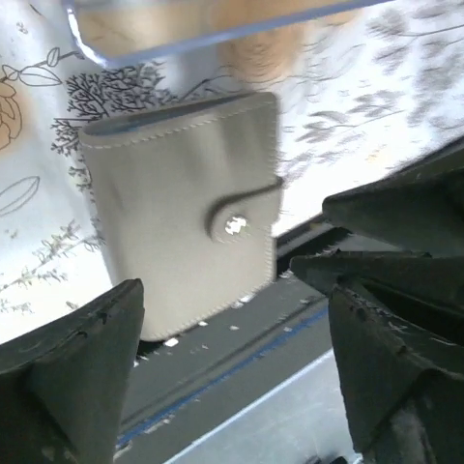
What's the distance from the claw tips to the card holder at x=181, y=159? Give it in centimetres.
Estimated at 5.2 cm.
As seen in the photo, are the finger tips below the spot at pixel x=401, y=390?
No.
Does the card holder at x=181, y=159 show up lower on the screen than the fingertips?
No.
